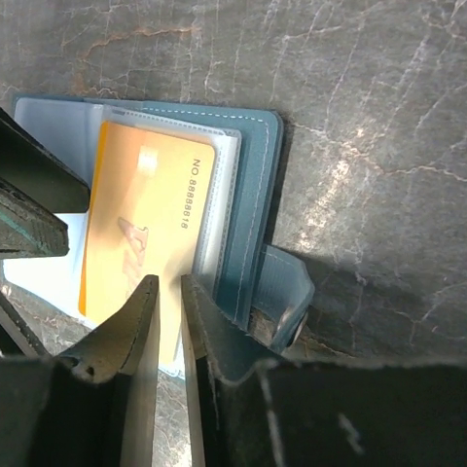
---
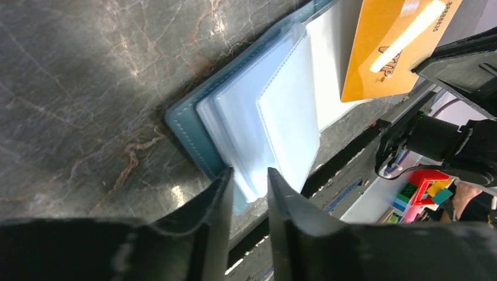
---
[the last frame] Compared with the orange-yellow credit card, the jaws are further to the left in the image.
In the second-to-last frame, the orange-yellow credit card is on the left.
